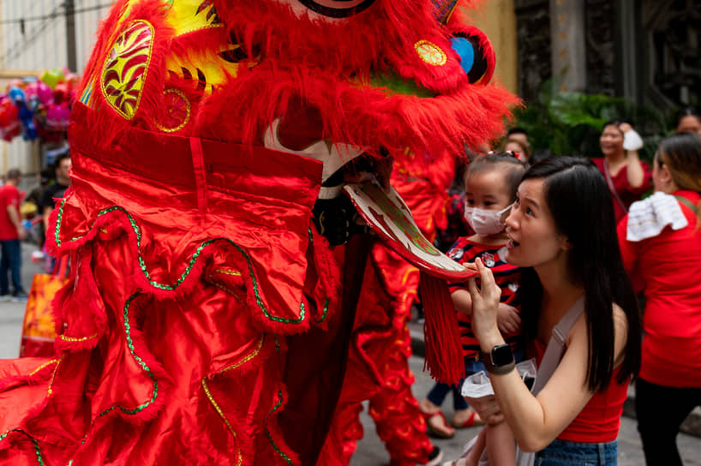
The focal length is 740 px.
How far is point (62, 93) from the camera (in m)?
8.352
